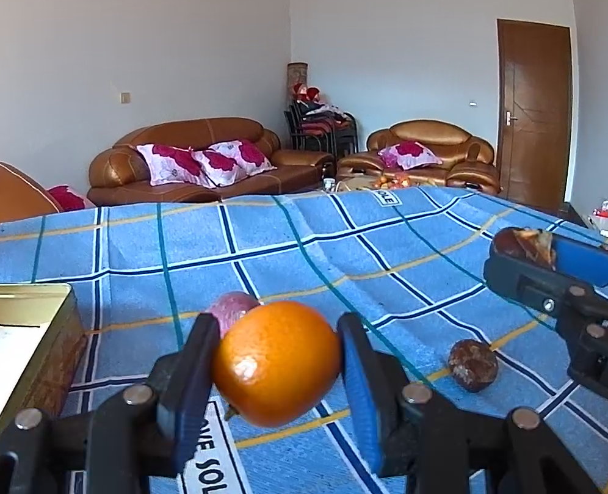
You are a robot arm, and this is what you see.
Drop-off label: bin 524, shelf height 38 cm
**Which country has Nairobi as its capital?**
Kenya

**From where this photo was taken, how far away is pixel (282, 206) (feet)? Just the number.**
1.5

**please estimate depth for pixel (520, 32)
(in feet) Just the number.**
10.2

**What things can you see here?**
An orange fruit, gripper jaws, a blue cloth, a gold-coloured tin, a brown lump, sofas, cushions, stacked chairs and a door.

**I'd like to know how much farther pixel (438, 37) is than the table at (289, 251) from where the camera is. (in feet) Just the number.**
10.1

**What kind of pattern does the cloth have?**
Plaid, with crossing lines

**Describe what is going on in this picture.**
A gripper holds a round orange fruit above a cloth-covered table in a room with leather sofas.

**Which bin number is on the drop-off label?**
Bin 524

